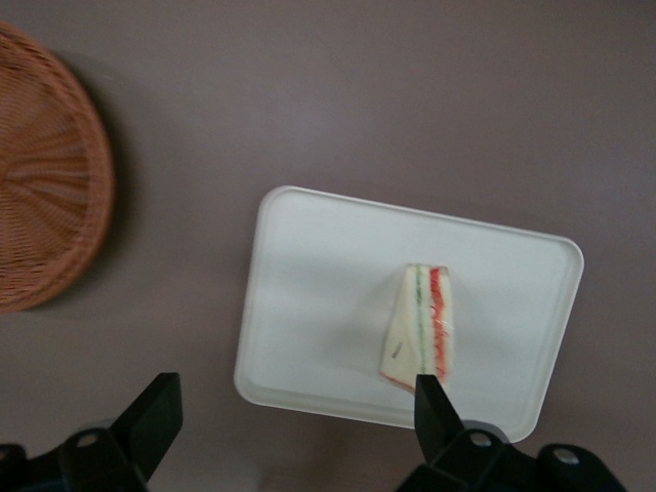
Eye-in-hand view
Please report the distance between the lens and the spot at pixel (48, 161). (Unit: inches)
16.7 in
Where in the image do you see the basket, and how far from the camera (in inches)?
(47, 185), 16.8 in
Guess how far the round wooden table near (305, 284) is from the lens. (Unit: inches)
not in view
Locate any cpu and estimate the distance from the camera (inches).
not in view
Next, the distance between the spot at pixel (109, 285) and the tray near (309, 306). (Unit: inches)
9.2 in
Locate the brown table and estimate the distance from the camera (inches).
(359, 92), 16.8 in
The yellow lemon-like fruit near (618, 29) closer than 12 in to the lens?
not in frame
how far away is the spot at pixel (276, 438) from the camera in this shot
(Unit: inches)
19.5 in
